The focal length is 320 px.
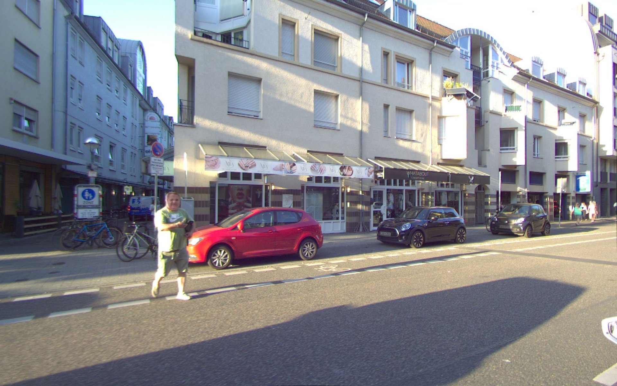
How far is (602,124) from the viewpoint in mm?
29977

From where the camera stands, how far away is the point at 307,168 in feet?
42.4

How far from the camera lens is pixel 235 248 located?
788 cm

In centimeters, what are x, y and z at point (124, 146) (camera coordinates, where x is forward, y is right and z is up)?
(3201, -1888, 477)

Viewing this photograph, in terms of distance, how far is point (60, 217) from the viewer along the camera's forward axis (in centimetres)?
1697

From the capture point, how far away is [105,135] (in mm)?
27169

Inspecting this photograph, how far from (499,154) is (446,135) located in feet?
19.7

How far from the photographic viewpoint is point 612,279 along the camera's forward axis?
5955 mm

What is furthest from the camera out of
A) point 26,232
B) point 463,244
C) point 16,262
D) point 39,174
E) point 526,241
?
point 39,174

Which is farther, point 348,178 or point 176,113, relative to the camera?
point 348,178

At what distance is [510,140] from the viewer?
23378 mm

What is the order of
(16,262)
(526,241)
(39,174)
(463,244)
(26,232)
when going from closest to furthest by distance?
(16,262)
(463,244)
(526,241)
(26,232)
(39,174)

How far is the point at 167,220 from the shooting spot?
16.8 ft

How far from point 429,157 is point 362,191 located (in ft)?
17.9

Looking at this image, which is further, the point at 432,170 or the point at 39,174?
the point at 39,174

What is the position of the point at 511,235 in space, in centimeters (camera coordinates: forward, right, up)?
(1424, 902, -173)

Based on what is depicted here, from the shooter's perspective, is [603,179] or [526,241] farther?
[603,179]

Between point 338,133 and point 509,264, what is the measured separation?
9573 millimetres

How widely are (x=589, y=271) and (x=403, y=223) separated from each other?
17.2 feet

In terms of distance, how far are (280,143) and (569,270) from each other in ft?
34.3

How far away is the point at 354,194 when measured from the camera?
15.7 meters

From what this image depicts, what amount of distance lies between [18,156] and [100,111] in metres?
10.5

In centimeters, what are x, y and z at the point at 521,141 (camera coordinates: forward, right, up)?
(2192, 1455, 356)
